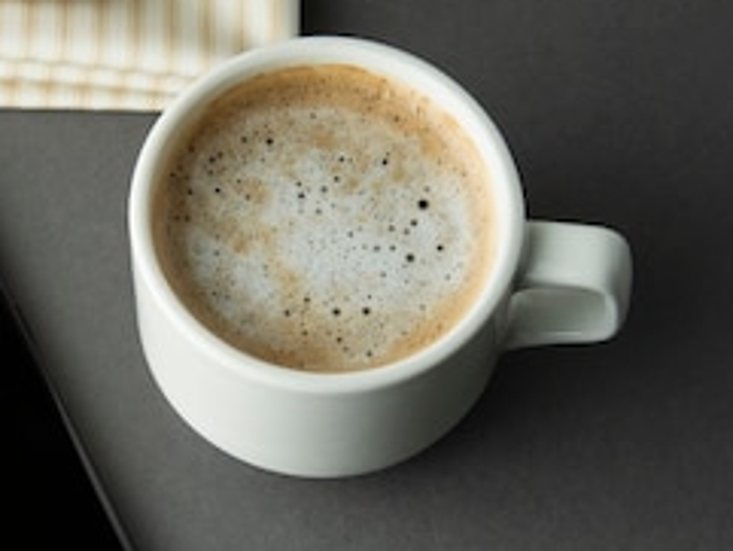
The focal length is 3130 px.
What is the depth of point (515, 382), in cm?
71.6
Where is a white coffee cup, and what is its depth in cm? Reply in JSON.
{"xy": [396, 385], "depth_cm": 63.6}
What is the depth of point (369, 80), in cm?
66.6
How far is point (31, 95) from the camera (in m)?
0.74
